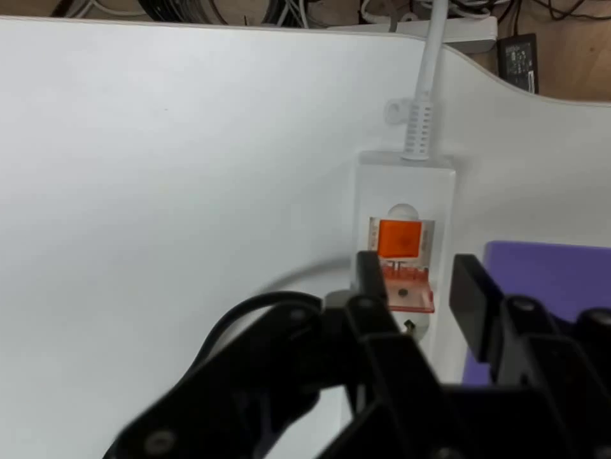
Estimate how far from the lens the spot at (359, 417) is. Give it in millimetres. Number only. 89
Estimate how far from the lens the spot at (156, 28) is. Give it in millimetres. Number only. 253
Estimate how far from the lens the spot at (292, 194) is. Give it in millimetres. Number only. 277
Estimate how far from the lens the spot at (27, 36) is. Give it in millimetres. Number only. 262
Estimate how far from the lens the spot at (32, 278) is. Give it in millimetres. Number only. 313
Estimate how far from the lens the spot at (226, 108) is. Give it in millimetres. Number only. 264
